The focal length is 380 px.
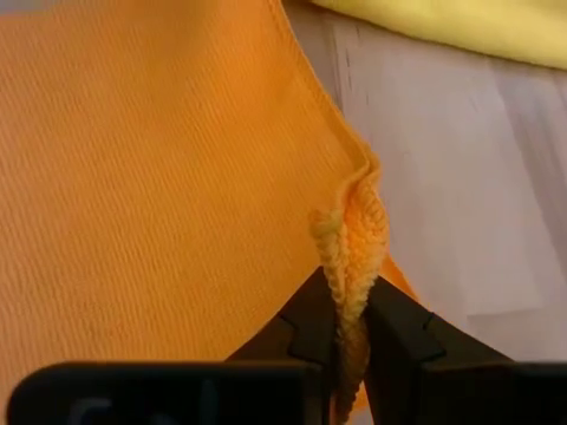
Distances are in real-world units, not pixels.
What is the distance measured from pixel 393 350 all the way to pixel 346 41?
20.6 centimetres

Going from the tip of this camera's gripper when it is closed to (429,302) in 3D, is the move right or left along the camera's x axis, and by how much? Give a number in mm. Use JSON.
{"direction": "right", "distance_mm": 52}

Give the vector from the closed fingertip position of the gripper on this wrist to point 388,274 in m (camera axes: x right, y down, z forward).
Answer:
(0.031, 0.010, 0.070)

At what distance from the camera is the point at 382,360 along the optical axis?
7.8cm

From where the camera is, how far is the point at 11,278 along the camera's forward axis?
0.484ft

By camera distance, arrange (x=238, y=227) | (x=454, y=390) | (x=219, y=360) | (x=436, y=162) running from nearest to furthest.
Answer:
(x=454, y=390), (x=219, y=360), (x=238, y=227), (x=436, y=162)

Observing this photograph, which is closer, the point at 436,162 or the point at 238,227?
the point at 238,227

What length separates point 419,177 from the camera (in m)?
0.20

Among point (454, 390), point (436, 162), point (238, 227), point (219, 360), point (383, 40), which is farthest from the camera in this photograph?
point (383, 40)

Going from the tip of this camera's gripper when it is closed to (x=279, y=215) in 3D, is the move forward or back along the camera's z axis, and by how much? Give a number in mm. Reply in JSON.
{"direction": "forward", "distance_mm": 61}

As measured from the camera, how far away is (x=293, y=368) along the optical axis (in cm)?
3.5

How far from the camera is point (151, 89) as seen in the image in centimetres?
18.2

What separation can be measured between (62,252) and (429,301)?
0.16 m

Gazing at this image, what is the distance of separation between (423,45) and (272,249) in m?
0.17

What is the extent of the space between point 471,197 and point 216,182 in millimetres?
138

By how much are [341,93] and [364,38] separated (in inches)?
1.89

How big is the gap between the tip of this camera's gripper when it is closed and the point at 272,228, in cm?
6.5

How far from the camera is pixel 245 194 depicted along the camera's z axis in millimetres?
172

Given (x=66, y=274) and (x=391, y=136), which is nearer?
(x=66, y=274)

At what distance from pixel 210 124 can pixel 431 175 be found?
0.12 metres

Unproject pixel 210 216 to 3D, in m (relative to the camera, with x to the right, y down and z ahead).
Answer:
(-0.030, 0.002, 0.165)

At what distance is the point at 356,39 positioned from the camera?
23.2 cm

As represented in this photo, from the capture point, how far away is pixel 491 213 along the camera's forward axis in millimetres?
205

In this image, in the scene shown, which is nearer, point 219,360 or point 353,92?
point 219,360

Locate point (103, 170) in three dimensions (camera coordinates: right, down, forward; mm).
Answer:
(-75, -18, 167)

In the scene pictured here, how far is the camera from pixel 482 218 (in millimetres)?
202

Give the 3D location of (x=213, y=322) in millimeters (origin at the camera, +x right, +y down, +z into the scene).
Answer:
(-27, 43, 150)
